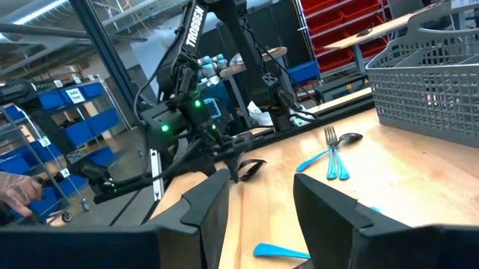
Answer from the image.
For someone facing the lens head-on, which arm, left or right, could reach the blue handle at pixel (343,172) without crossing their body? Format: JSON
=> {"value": "left"}
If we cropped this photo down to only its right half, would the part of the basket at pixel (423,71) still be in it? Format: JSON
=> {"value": "yes"}
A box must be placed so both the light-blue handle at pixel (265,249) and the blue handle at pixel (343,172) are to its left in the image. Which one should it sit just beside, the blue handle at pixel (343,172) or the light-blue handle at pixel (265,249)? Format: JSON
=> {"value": "the blue handle"}
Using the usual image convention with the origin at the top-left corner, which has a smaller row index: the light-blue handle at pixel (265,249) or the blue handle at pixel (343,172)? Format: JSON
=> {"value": "the blue handle"}
